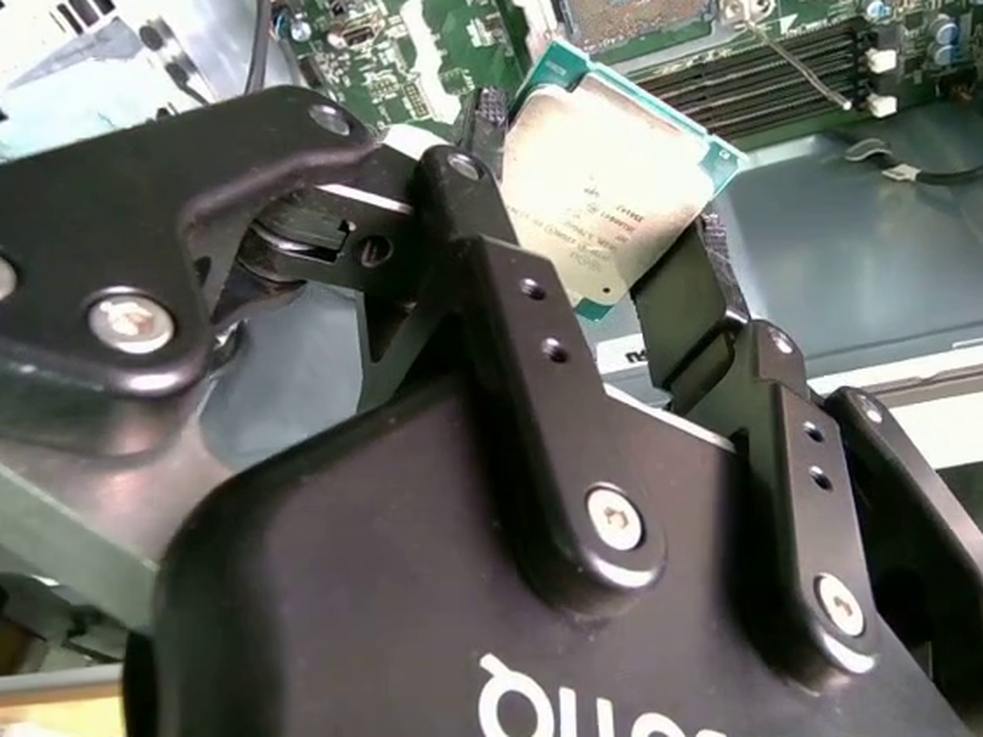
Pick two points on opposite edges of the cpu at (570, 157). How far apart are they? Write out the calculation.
True size ~ 4.6 cm
Opposite edges: (511, 107), (671, 242)
Apparent size = sqrt((671 - 511)**2 + (242 - 107)**2) = 209 px
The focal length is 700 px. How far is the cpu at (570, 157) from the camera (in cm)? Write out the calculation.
Depth = focal length * true size / apparent size = 700 * 4.6 / 209 = 15.4 cm
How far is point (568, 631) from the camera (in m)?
0.06
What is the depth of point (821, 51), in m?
0.28
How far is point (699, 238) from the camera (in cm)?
15.0
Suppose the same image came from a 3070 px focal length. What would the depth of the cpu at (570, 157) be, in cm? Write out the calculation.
Depth = focal length * true size / apparent size = 3070 * 4.6 / 209 = 67.6 cm
